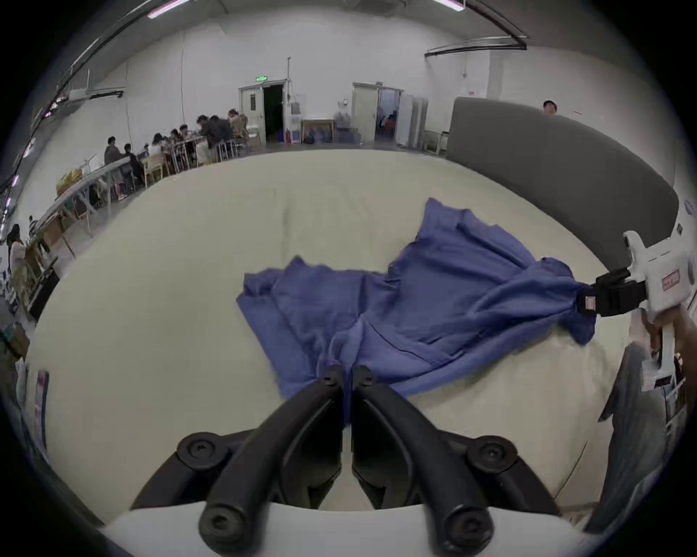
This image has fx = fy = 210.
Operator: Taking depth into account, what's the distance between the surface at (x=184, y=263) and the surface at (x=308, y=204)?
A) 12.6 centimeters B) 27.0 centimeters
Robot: B) 27.0 centimeters
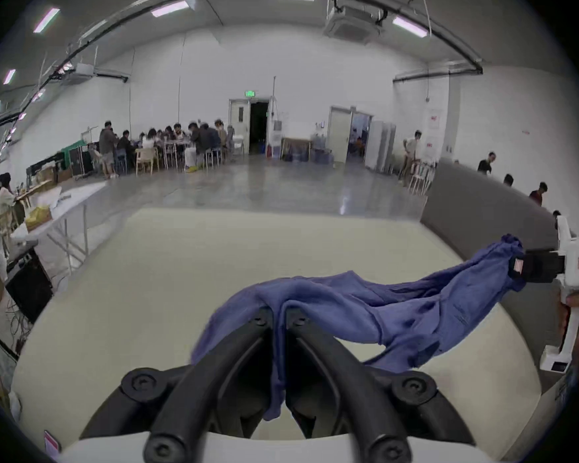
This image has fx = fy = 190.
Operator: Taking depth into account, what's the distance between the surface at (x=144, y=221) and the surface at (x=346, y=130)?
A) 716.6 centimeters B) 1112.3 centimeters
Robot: A) 716.6 centimeters
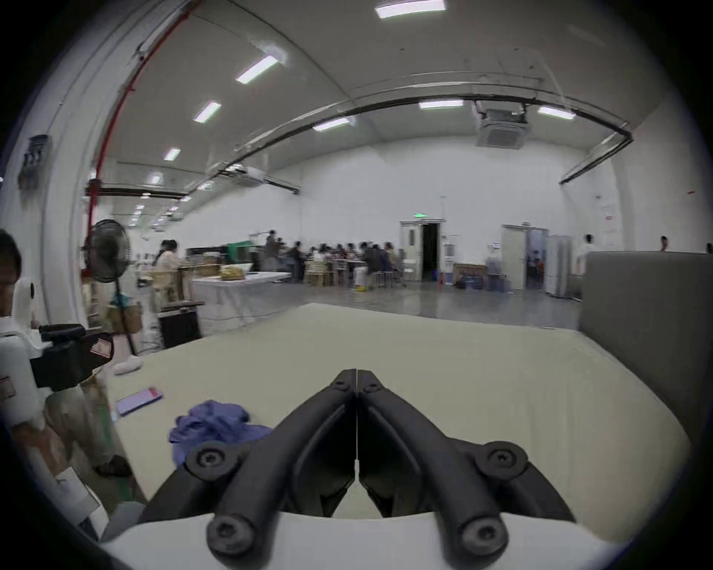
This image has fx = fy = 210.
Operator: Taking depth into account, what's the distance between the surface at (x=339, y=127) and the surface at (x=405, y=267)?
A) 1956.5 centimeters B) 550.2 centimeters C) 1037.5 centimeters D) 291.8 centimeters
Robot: B) 550.2 centimeters
